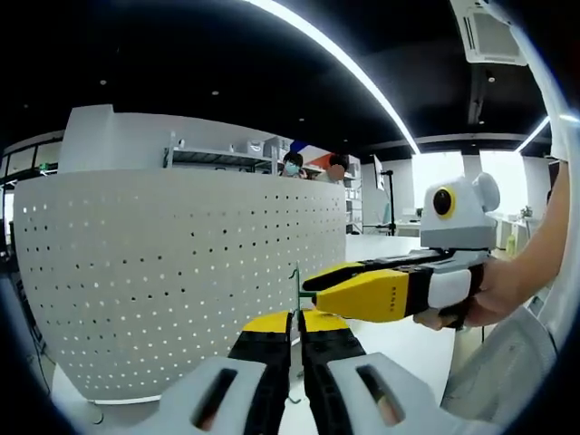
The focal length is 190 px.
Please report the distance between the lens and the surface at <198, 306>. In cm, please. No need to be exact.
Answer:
around 24cm
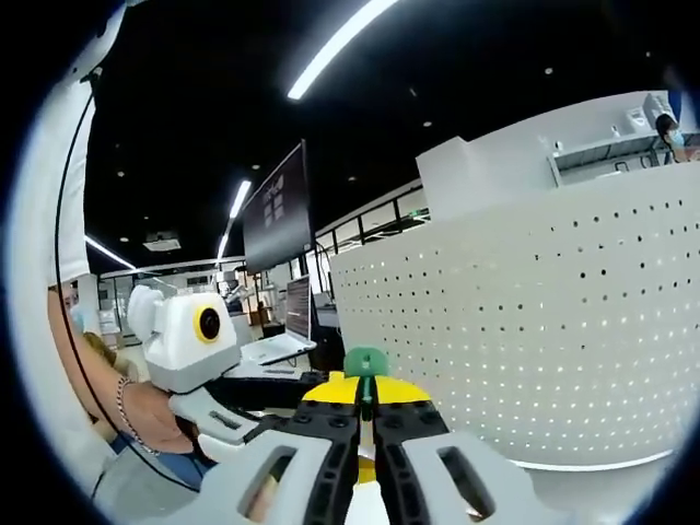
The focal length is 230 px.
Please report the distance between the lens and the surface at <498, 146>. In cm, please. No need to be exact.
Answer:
around 214cm
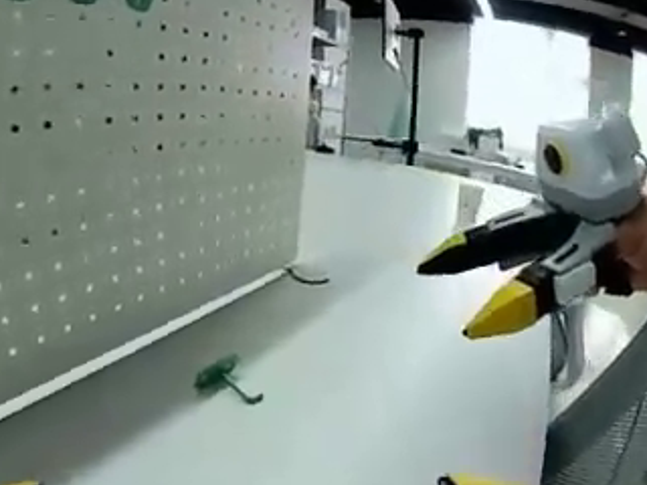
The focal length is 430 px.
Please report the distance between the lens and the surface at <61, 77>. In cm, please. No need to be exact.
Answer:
around 23cm
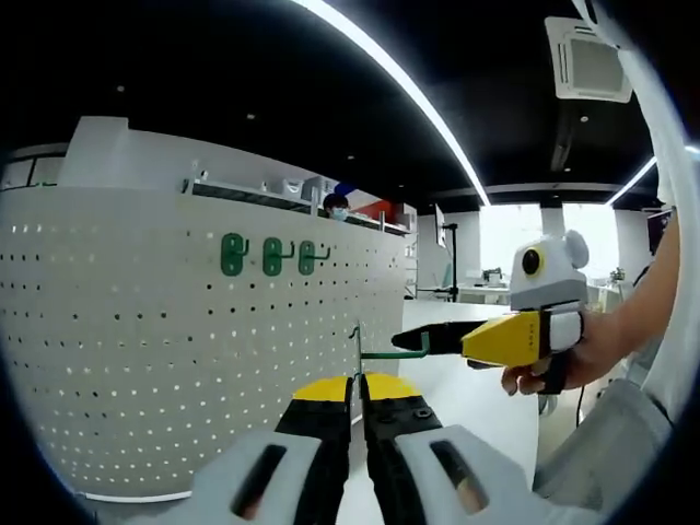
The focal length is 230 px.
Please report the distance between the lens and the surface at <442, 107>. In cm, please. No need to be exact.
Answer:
around 215cm
